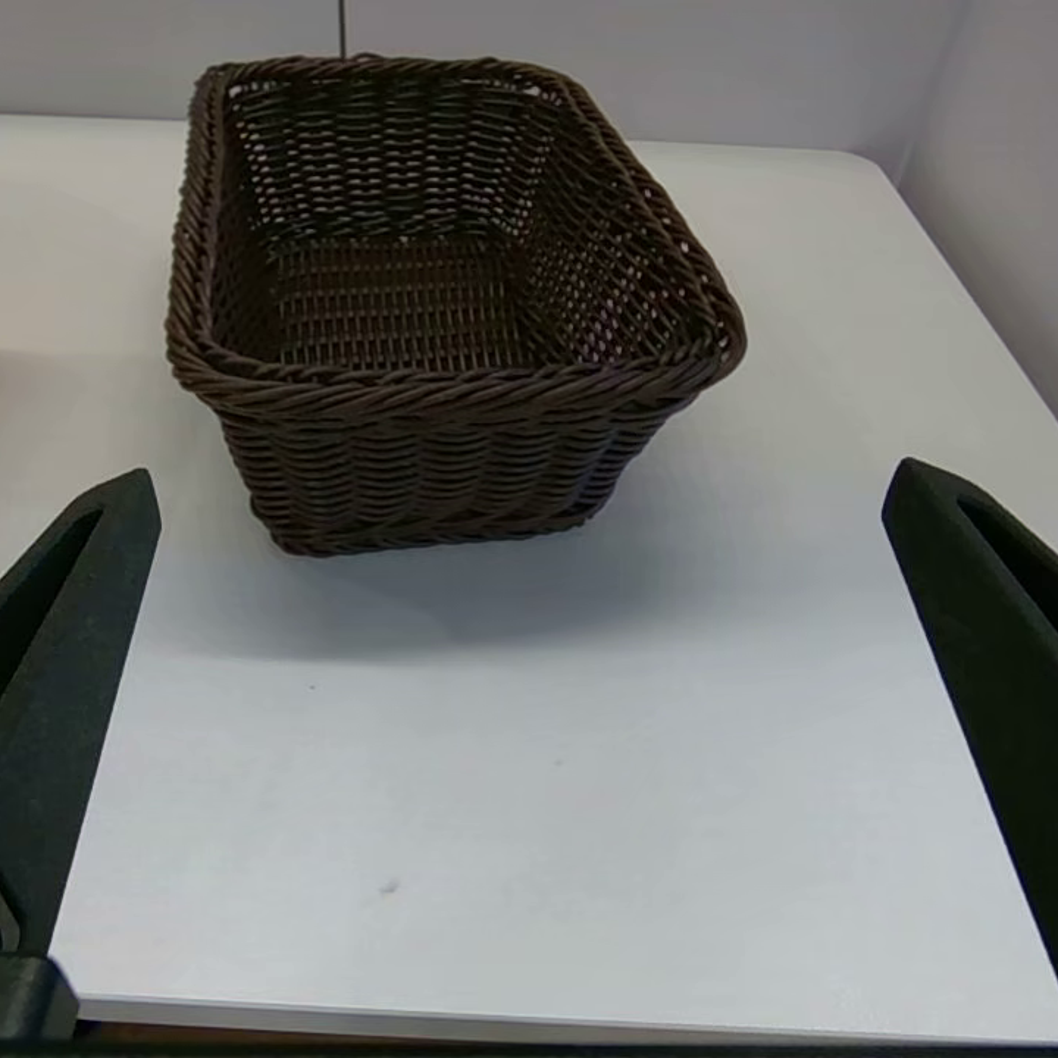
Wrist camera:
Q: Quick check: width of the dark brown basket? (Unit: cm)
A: 19.9 cm.
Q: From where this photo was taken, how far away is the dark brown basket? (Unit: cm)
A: 50.2 cm.
